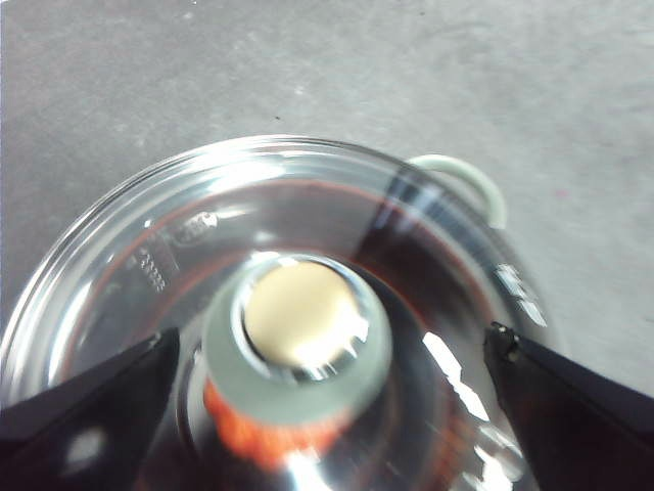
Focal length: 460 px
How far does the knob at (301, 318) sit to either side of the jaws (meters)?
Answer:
0.011 m left
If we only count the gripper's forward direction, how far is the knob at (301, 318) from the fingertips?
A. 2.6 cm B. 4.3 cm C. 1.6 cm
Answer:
A.
